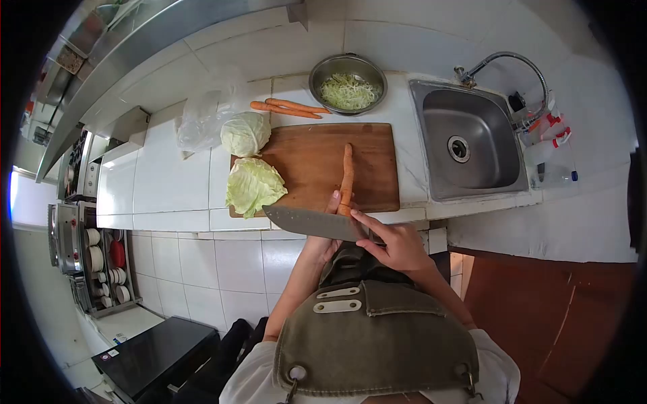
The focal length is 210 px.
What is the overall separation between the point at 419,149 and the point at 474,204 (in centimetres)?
23.1

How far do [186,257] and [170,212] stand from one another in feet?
3.836

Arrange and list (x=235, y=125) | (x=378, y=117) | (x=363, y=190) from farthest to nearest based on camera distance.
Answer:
(x=378, y=117) > (x=363, y=190) > (x=235, y=125)

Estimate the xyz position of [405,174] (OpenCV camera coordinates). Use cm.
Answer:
(19.6, -6.6, 49.6)

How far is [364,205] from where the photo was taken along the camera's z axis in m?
0.467

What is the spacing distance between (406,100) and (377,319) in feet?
1.840

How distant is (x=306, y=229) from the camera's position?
0.306 meters

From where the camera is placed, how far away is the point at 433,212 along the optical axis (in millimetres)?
488

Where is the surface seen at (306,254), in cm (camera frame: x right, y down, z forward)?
(-3.7, 9.4, 34.8)

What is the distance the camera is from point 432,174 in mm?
491

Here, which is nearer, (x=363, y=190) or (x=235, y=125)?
(x=235, y=125)

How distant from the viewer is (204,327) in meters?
1.291

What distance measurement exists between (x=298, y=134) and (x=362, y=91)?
0.681 feet

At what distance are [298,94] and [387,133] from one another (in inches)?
10.68

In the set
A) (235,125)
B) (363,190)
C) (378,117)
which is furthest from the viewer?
(378,117)

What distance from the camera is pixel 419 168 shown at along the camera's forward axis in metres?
0.500

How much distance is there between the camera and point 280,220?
0.292 meters

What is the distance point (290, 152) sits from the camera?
0.481 metres

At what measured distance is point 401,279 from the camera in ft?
1.387

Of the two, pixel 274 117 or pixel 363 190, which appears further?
pixel 274 117

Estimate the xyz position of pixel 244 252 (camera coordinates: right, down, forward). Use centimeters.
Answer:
(-60.7, 37.8, 138.5)

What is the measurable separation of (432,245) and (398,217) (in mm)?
1106

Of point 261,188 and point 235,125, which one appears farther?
point 261,188
